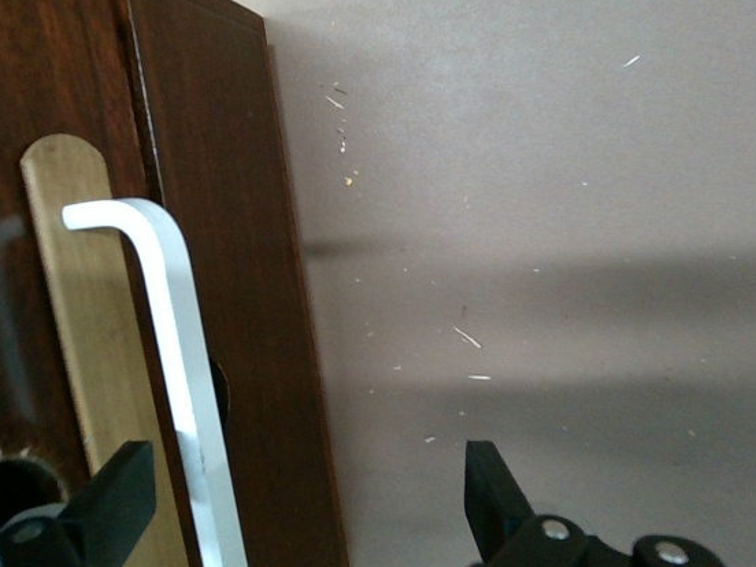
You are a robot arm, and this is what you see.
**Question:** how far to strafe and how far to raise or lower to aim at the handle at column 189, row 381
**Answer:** 3.3cm left, 2.9cm up

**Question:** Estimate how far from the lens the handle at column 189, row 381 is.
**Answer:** approx. 15.2cm

